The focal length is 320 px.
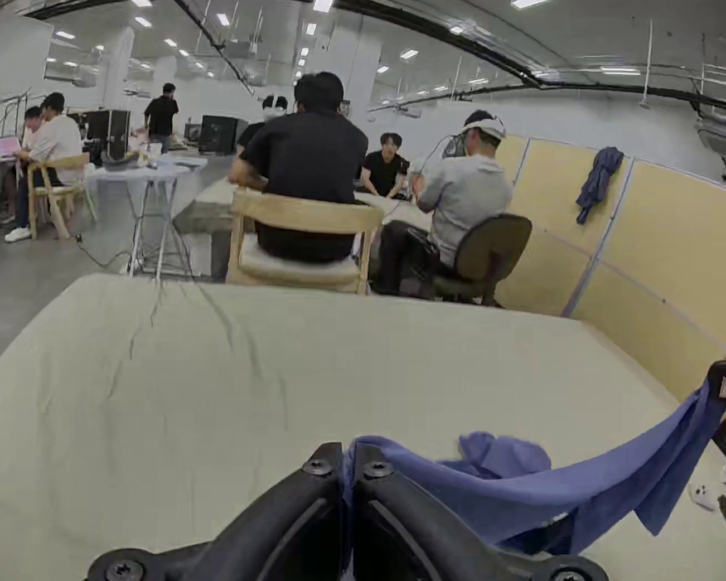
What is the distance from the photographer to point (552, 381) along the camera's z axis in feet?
2.415

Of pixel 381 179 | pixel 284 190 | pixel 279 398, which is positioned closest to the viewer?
pixel 279 398

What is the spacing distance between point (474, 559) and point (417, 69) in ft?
27.545

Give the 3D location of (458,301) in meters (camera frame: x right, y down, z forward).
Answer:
(0.485, 0.052, 1.563)

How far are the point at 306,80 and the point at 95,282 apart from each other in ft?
3.406

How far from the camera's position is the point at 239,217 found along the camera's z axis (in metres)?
1.064

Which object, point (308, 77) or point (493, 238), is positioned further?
point (493, 238)

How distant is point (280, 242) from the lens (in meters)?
1.069

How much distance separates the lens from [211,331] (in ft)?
2.041

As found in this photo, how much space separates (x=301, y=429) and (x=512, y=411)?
44.4cm

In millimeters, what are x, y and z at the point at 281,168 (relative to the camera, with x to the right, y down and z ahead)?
(-277, -421, 1017)

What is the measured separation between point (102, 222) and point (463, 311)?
10.541 ft

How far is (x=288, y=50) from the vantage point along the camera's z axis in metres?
5.749

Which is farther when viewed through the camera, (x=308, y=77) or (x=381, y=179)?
(x=381, y=179)

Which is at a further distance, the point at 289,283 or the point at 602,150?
the point at 602,150

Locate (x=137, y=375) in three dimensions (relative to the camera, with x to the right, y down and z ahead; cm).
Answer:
(-39.7, 14.5, 45.2)

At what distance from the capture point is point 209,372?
1.689 ft

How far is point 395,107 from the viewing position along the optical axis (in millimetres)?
6673

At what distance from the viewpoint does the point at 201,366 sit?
1.716 feet

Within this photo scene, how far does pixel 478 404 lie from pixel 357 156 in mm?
927

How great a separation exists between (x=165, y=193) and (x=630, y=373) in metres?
2.172

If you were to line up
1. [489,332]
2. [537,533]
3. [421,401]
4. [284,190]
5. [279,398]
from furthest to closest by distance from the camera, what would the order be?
[284,190] > [489,332] > [421,401] > [279,398] > [537,533]

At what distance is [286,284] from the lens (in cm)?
113.7
